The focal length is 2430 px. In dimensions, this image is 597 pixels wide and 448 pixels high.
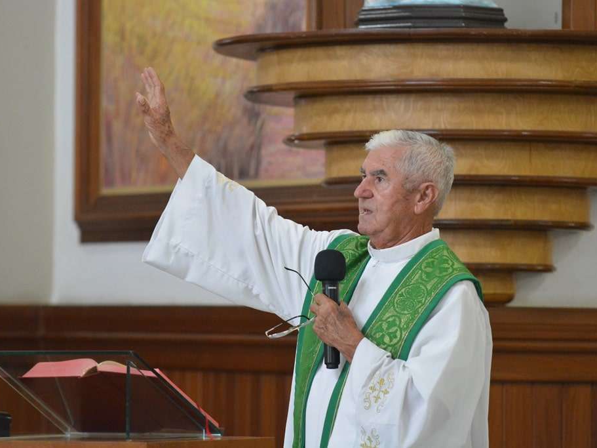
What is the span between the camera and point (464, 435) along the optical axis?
19.1ft

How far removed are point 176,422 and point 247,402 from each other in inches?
207

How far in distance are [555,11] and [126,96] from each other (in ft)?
11.8

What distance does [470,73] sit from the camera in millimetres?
8443

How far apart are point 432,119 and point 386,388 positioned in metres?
2.91

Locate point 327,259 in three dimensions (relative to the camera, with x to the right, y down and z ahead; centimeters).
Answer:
(7, 9, 601)

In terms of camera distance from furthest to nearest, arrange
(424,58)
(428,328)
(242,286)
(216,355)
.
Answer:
1. (216,355)
2. (424,58)
3. (242,286)
4. (428,328)

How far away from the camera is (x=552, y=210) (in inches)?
356

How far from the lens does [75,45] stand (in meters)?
13.1

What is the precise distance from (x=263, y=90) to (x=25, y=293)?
167 inches

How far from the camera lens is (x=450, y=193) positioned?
884 centimetres

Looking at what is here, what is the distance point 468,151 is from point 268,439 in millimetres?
2552

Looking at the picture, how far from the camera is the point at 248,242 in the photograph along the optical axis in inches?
282

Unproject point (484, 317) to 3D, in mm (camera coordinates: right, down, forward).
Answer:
(473, 238, 6159)

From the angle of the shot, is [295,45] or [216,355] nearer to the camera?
[295,45]

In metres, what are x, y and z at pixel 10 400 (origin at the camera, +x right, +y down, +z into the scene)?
(-0.83, 0.51, 6.95)

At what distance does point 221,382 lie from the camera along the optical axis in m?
11.5

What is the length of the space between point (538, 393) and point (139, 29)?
4.02 metres

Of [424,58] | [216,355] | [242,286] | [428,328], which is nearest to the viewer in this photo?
[428,328]

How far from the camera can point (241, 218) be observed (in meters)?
7.21

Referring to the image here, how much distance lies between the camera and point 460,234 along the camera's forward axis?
9.08m

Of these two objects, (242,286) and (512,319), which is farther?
(512,319)

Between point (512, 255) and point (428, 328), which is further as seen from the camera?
point (512, 255)
